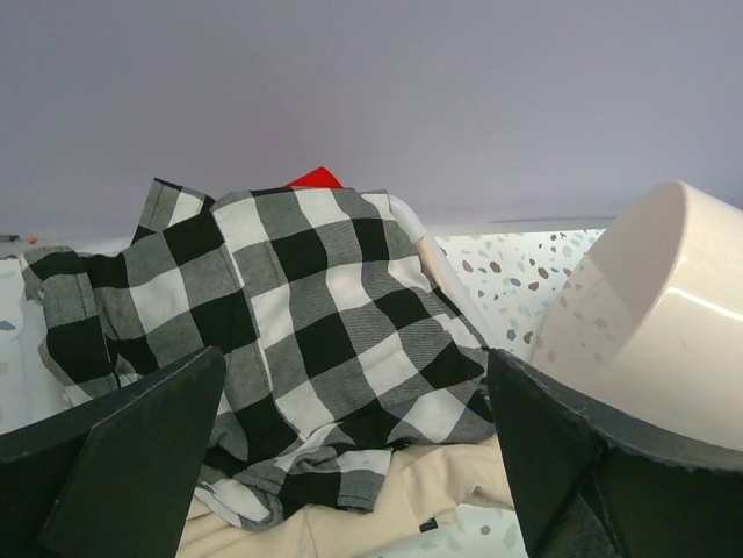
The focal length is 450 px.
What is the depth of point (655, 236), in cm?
37.2
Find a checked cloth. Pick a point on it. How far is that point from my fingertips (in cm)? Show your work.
Where the fingertips would meet: pixel (353, 357), depth ≈ 14.8 cm
Checked cloth: pixel (354, 363), depth ≈ 34.8 cm
Forward = object depth - fingertip depth = 34.8 - 14.8 = 20.0 cm
Right of the fingertips ≈ -1.0 cm
Down from the fingertips ≈ 3.7 cm
Straight-line distance = √(forward² + right² + down²) = √(20.0² + (-1.0)² + 3.7²) = 20.4 cm
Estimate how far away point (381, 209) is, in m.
0.444
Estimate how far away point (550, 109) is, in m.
0.508
